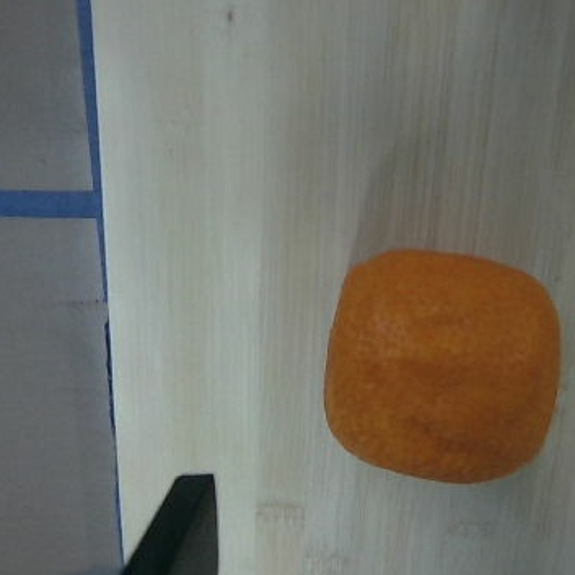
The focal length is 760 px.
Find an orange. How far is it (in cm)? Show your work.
Pixel: (443, 354)
Edges: (328, 352), (557, 381)
Size in the image = √((557 - 328)² + (381 - 352)²) = 231 px
Real size ≈ 6.4 cm
Depth = focal length · real size / size in the image = 760 · 6.4 / 231 = 21.1 cm
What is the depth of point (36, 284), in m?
0.270
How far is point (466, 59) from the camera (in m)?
0.234
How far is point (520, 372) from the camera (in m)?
0.200
